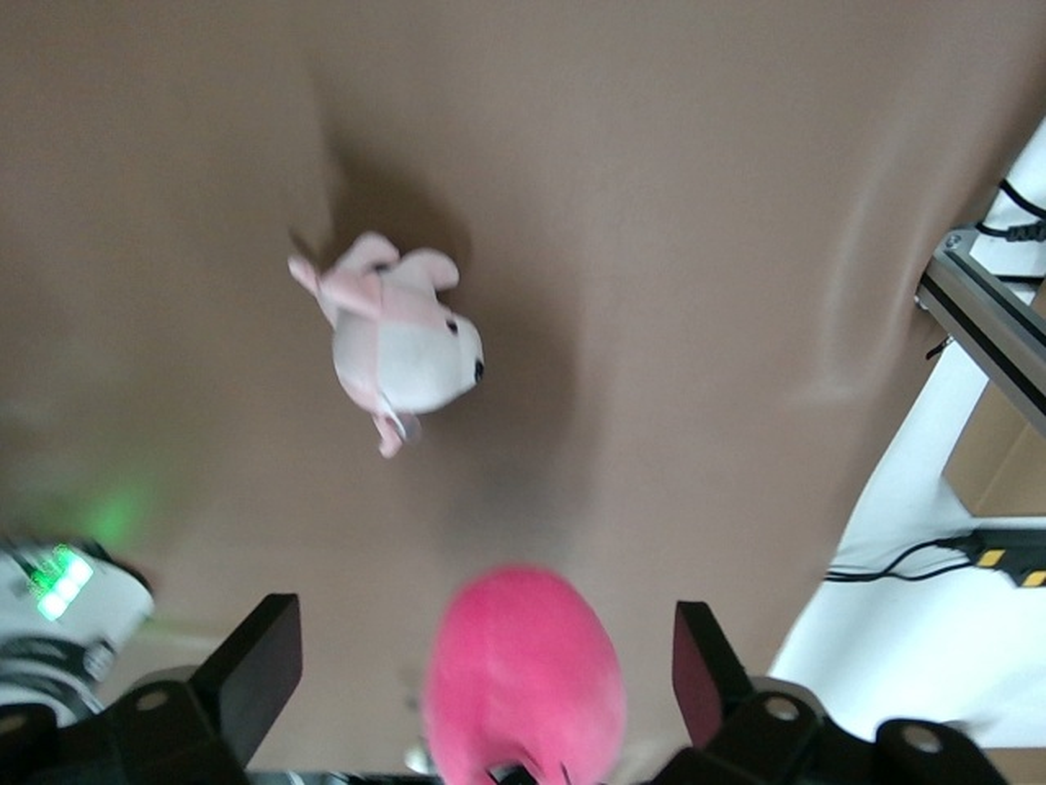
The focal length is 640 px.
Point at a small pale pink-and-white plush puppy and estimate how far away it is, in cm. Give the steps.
Location: (409, 355)
Endpoints: (359, 237), (435, 407)
Apparent size = sqrt((435 - 359)^2 + (407 - 237)^2) = 186 px
Actual size: about 16.9 cm
Distance = focal length * actual size / apparent size = 640 * 16.9 / 186 = 58.2 cm
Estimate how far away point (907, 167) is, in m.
0.501
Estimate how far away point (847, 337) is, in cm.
60.8
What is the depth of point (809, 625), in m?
0.930
